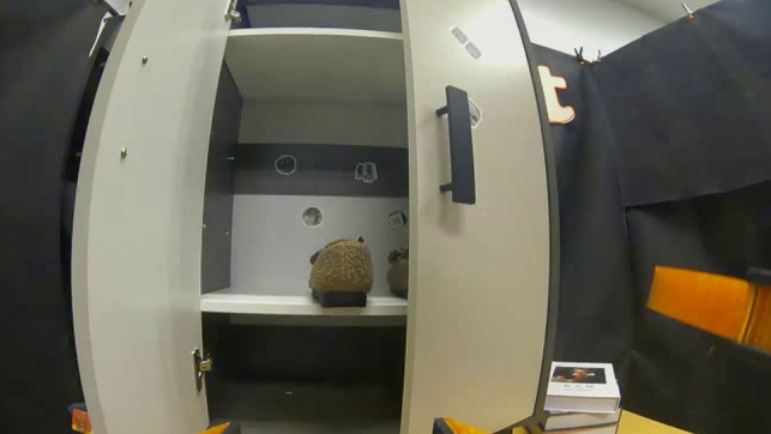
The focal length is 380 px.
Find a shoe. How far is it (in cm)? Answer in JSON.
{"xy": [338, 264], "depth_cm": 44.5}
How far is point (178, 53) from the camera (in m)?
0.330
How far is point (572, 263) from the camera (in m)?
1.059
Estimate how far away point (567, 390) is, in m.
0.617
